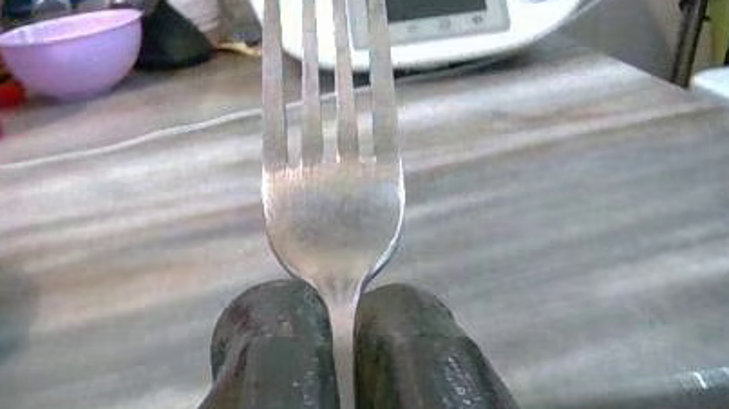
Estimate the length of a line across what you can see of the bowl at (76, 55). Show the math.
Real span ≈ 11.7 cm
Edge pixels: (11, 71), (139, 41)
Span in pixels = √((139 - 11)² + (71 - 41)²) = 131 px
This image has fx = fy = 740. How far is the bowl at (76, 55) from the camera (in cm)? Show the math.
Depth = focal length · real span / span in pixels = 740 · 11.7 / 131 = 66.1 cm
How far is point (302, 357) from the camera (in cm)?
7.6
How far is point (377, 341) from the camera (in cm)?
8.1
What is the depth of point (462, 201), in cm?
37.1
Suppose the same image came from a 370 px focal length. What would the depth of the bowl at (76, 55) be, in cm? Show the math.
Depth = focal length · real span / span in pixels = 370 · 11.7 / 131 = 33.0 cm
